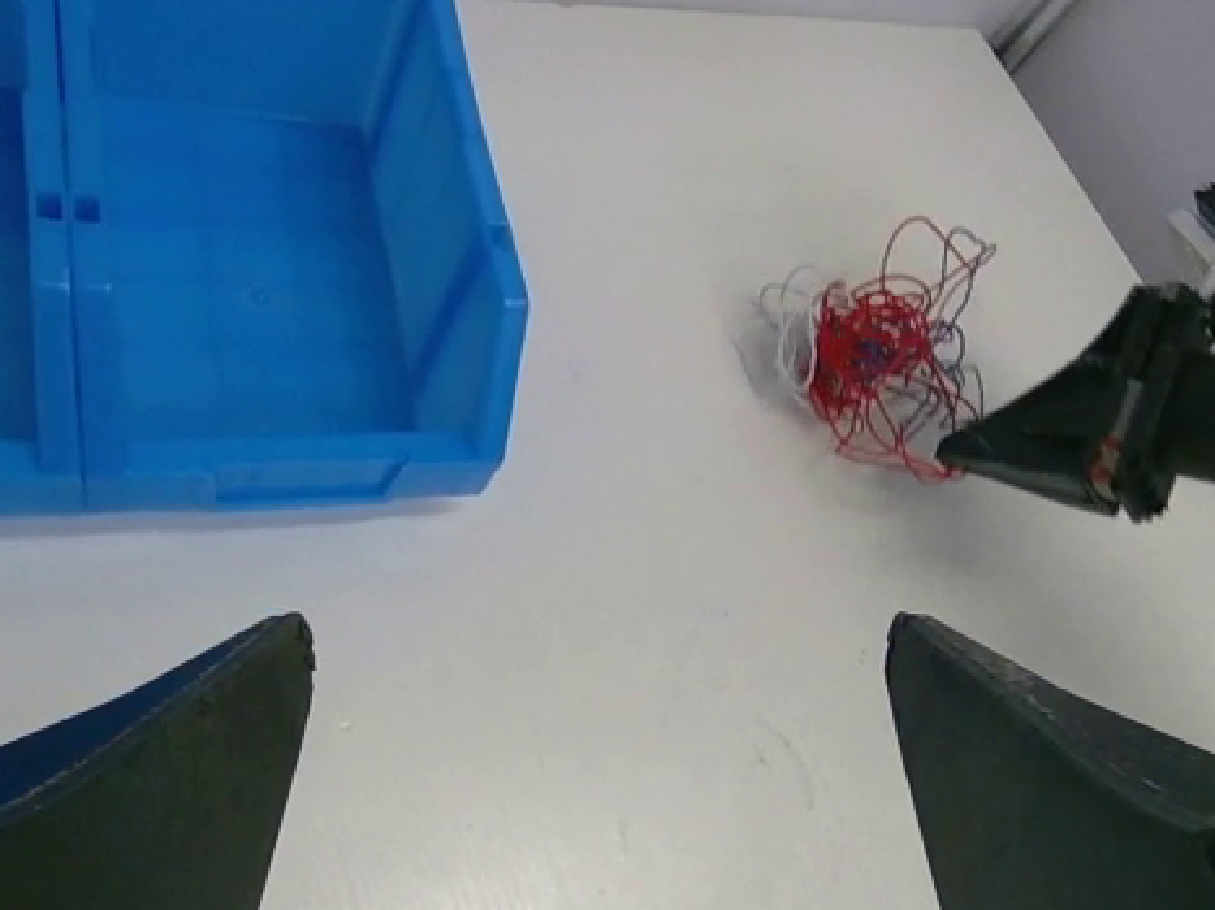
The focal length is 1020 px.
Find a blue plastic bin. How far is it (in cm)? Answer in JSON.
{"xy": [303, 295], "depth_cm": 46.7}
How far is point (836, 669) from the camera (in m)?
0.50
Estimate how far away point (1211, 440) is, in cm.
43.4
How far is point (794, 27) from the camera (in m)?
0.73
